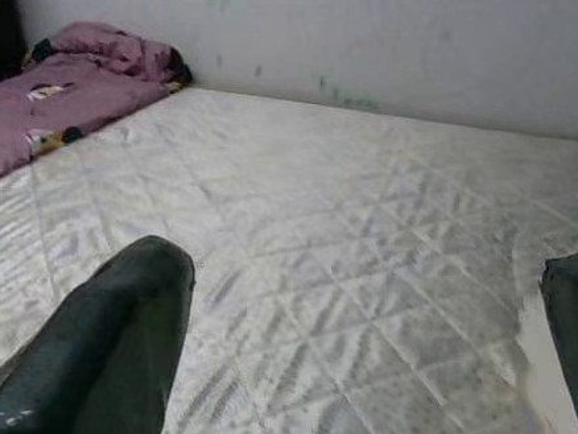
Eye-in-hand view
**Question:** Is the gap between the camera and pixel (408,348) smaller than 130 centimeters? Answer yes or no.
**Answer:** yes

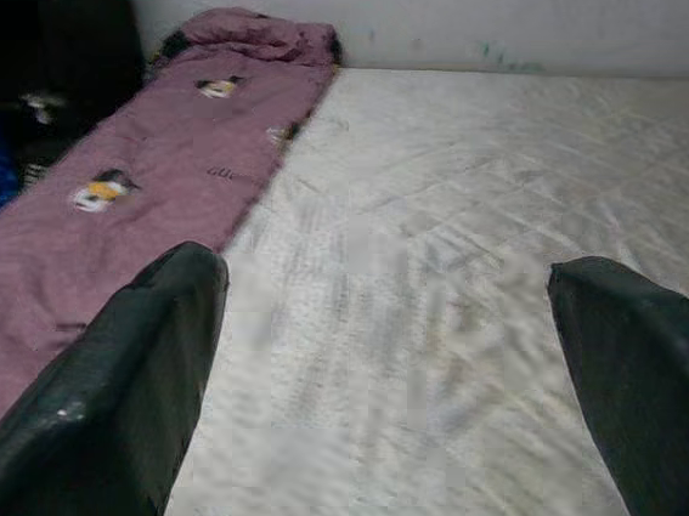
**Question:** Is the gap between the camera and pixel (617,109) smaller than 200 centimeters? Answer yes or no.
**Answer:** yes

